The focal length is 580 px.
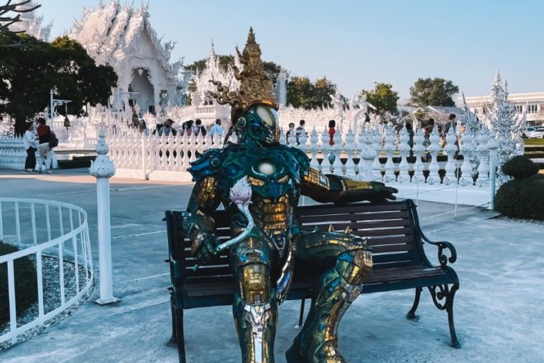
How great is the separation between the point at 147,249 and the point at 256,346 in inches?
174

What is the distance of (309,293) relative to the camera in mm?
3562

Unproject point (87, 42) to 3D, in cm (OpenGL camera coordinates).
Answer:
(-1258, 948, -4070)

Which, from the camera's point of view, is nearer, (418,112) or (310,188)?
(310,188)

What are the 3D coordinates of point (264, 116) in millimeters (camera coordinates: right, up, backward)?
(-46, 428, -3840)

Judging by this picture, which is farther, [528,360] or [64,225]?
[64,225]

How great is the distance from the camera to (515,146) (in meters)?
13.0

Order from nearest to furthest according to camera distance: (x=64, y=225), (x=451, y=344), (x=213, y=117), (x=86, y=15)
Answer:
(x=451, y=344), (x=64, y=225), (x=213, y=117), (x=86, y=15)

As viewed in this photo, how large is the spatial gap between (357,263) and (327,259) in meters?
0.21

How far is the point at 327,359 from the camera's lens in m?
3.29

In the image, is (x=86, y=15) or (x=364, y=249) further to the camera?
(x=86, y=15)

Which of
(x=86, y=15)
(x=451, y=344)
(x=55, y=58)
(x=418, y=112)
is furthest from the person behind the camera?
(x=418, y=112)

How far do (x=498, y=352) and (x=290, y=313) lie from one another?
1.69 metres

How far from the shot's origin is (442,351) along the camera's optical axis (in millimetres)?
3768

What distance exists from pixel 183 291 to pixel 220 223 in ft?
2.11

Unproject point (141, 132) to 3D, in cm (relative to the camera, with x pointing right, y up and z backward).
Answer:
(-396, 147, -1789)

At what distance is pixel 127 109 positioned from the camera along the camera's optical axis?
36718 millimetres

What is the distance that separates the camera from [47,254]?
6.91 m

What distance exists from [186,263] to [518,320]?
102 inches

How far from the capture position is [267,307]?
3134mm

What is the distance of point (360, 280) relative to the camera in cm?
345

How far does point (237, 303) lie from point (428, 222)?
6046mm

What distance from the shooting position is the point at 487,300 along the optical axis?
486 cm
